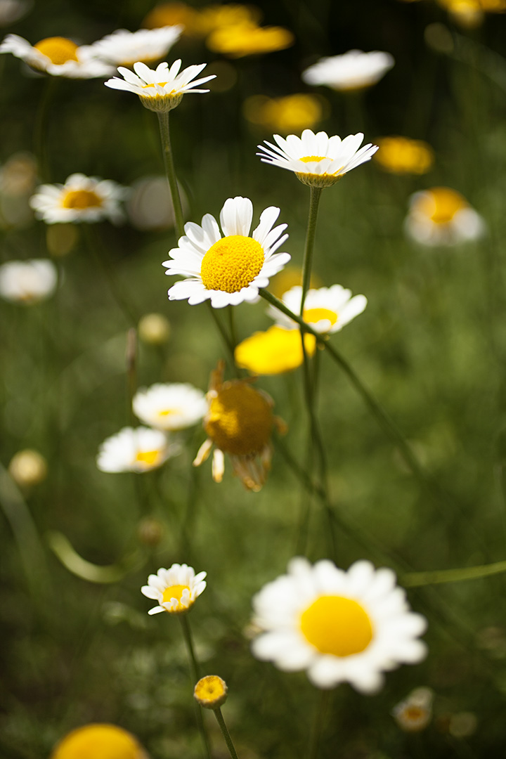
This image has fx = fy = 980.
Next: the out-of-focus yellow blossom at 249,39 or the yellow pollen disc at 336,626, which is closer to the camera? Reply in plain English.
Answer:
The closer one is the yellow pollen disc.
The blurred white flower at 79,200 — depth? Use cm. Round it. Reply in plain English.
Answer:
Roughly 31 centimetres from the viewpoint.
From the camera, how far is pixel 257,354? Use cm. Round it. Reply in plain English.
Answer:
It's about 30 centimetres away.
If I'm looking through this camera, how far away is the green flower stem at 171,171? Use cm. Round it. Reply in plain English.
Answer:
Close to 22 centimetres.
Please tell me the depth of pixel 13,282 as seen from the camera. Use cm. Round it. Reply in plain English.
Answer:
42 centimetres from the camera.
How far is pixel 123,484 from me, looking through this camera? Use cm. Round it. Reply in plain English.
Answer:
About 44 centimetres.
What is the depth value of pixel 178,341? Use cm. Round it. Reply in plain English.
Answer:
The camera is 54 centimetres from pixel 178,341.
